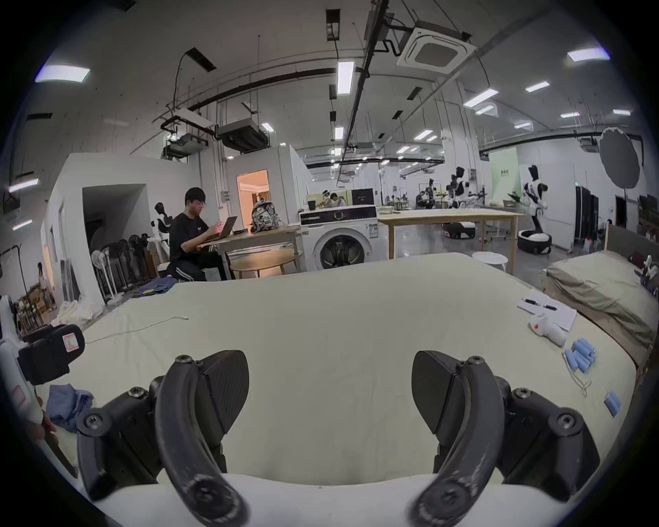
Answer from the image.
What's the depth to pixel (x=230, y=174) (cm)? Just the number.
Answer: 574.6
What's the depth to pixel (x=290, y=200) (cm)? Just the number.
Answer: 614.0
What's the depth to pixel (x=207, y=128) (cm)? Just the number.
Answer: 392.6
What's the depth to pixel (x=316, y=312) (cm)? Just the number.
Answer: 59.7
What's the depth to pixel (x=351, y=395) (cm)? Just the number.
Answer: 30.2
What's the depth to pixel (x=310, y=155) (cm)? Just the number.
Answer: 780.3
